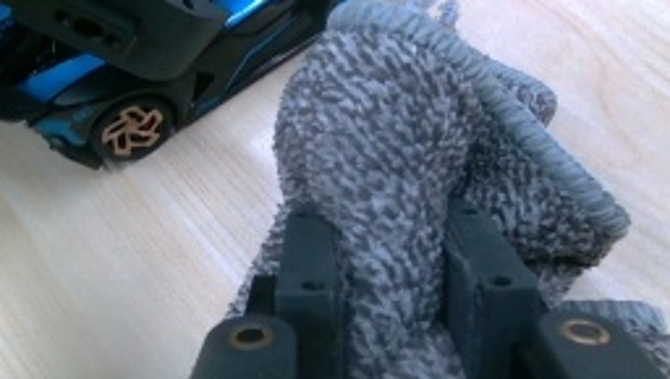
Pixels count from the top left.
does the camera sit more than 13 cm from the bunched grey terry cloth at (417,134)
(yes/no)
no
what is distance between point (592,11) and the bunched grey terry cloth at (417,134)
roughly 10.8 cm
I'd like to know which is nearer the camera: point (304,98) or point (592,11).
point (304,98)
